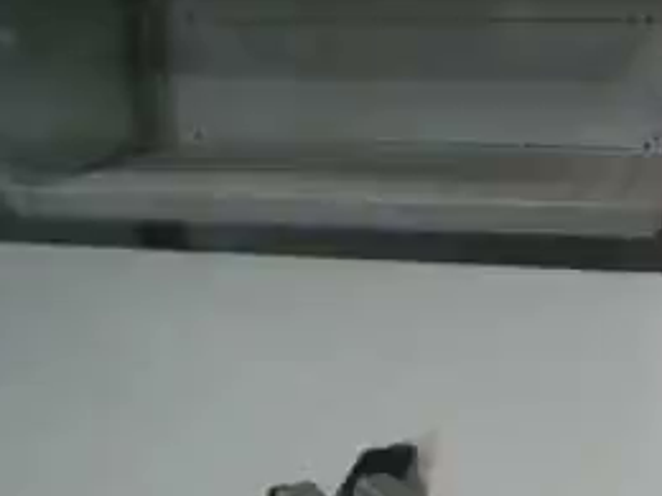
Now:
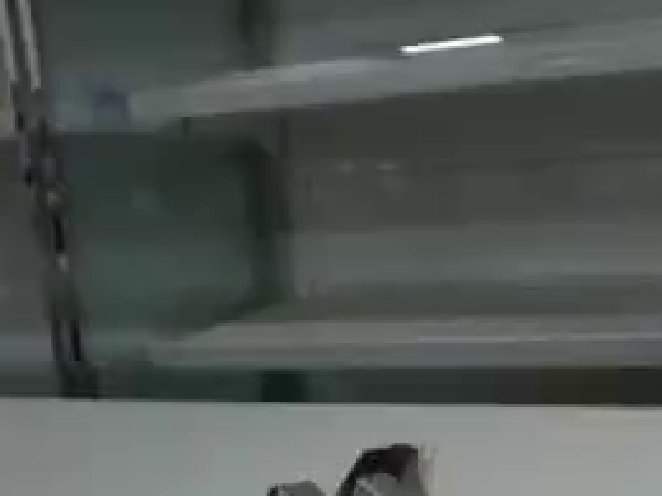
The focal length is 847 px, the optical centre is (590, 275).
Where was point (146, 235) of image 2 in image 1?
[2, 69]
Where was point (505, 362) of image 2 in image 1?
[401, 225]
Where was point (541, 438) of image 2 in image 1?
[437, 298]
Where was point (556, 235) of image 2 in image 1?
[458, 98]
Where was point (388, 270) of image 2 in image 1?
[278, 125]
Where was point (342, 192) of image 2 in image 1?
[228, 37]
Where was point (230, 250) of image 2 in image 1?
[101, 93]
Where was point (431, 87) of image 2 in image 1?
out of view
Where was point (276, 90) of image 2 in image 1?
out of view
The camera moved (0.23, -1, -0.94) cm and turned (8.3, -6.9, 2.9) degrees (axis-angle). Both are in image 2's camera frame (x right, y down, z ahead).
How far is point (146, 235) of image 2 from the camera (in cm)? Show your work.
Same point in image 1: (2, 69)
Lens distortion: too large to triangulate
Estimated depth ≈ 127.7 cm
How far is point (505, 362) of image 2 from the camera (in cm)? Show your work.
Same point in image 1: (401, 225)
Lens distortion: small
With the camera's turn undone = (401, 225) rotated by (-8.3, 6.9, -2.9) degrees = (506, 355)
Parallax in y = 355 - 362 = -7 px, too small to triangulate
Estimated depth ≈ 110.0 cm
